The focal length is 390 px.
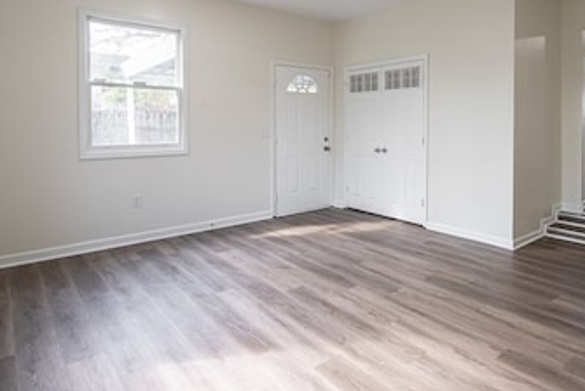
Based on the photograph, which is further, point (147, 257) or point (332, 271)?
point (147, 257)

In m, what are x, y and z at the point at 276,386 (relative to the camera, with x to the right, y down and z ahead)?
(-0.03, 0.93, 2.22)

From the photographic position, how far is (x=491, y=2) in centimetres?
351

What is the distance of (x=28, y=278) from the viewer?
13.1 feet

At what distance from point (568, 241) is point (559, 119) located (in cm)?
148

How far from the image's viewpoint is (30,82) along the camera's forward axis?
4158mm

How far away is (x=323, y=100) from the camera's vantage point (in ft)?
19.3

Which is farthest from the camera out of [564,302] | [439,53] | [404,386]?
[439,53]

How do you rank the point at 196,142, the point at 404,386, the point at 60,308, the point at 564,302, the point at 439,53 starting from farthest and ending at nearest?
the point at 196,142 > the point at 439,53 > the point at 60,308 > the point at 564,302 > the point at 404,386

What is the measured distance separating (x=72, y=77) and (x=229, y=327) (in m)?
3.05

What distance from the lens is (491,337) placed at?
2.38 meters

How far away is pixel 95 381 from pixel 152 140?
2.92 meters

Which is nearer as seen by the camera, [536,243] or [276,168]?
[536,243]

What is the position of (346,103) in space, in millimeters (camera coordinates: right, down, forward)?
(876, -1413, 5769)

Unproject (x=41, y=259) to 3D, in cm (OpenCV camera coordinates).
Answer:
(-225, 52, 445)

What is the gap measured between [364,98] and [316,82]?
799 millimetres

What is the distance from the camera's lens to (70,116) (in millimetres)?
4366

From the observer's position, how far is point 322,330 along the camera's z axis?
2684mm

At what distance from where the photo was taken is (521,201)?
3.76 m

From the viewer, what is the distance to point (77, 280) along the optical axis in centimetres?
388

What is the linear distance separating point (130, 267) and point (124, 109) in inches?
67.9

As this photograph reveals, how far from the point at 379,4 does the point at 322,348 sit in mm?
4108
